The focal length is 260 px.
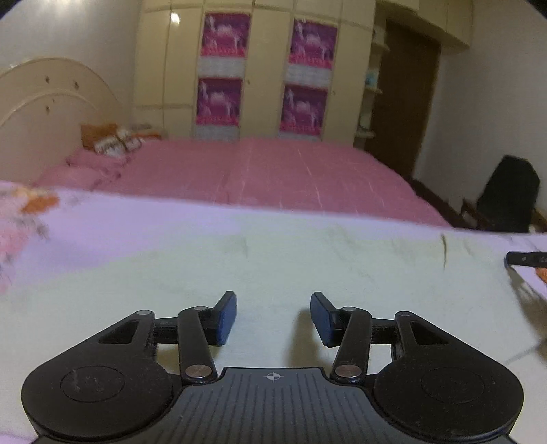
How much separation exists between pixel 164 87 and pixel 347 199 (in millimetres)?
1912

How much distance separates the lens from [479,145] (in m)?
2.02

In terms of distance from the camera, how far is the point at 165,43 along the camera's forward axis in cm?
157.1

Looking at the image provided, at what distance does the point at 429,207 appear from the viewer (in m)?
1.08

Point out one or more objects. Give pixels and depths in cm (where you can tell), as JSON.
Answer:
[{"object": "patterned pillow", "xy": [112, 143], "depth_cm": 124.8}, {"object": "pale cream garment", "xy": [274, 259]}, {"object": "dark door", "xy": [403, 102], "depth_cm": 259.7}, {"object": "pink bed", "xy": [274, 174], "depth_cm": 111.7}, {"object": "lilac floral sheet", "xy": [102, 218]}, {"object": "dark chair", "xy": [509, 198]}]

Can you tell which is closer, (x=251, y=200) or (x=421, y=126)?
(x=251, y=200)

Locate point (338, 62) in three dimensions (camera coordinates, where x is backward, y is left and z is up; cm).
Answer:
(-186.9, -60.2, 162.4)

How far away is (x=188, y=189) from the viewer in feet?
3.29

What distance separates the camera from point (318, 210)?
0.88 meters

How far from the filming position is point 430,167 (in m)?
2.94

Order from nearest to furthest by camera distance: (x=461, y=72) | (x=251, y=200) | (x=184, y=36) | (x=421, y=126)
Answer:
(x=251, y=200) → (x=184, y=36) → (x=461, y=72) → (x=421, y=126)

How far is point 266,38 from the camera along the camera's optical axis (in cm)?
168.9

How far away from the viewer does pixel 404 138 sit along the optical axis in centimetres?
289.2

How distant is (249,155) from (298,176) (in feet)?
1.13

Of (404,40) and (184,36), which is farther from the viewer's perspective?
(404,40)

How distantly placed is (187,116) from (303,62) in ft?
3.75

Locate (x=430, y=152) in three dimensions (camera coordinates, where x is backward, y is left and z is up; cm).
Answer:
(-288.8, -216.5, 121.0)

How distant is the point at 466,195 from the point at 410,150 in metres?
1.04
